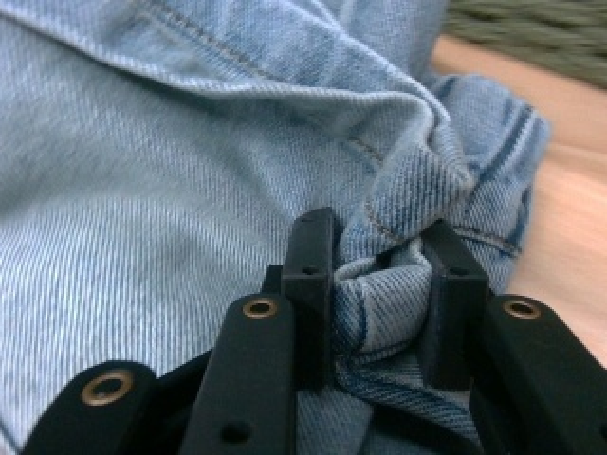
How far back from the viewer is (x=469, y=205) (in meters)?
0.105

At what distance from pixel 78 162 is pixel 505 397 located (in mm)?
118

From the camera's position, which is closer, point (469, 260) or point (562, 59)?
point (469, 260)

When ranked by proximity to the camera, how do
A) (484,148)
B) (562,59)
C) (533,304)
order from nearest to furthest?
(533,304)
(484,148)
(562,59)

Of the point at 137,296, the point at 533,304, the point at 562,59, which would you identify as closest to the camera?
the point at 533,304

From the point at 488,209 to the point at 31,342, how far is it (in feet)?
0.369

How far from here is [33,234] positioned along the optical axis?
0.348ft

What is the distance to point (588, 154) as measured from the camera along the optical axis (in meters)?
0.135

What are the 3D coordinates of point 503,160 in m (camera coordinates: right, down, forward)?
(0.057, -0.019, 0.115)

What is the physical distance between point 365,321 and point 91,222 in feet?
0.237

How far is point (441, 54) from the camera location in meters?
0.171

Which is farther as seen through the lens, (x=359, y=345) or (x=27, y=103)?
(x=27, y=103)

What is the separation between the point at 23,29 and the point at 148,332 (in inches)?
3.80

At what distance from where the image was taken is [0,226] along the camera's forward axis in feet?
0.361

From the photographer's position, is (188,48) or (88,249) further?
(188,48)

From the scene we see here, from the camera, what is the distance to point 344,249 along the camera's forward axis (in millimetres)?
96

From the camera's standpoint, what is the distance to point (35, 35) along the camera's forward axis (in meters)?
0.121

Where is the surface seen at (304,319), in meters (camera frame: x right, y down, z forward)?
(0.000, 0.017, 0.077)

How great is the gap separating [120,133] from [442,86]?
0.110 meters

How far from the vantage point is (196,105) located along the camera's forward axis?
0.132m

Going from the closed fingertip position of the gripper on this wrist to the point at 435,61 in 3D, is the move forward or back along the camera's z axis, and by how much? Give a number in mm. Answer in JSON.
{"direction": "forward", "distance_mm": 58}

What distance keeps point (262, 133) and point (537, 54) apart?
0.112 meters

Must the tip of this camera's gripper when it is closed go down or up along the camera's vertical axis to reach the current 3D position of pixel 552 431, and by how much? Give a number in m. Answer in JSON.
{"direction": "down", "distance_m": 0.018}

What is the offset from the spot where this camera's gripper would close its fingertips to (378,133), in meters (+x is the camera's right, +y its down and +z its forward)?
(0.006, -0.032, 0.002)

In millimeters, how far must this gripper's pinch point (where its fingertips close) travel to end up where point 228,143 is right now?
53

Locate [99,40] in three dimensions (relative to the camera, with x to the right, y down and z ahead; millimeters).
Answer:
(-59, -54, 122)

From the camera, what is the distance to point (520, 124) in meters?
0.127
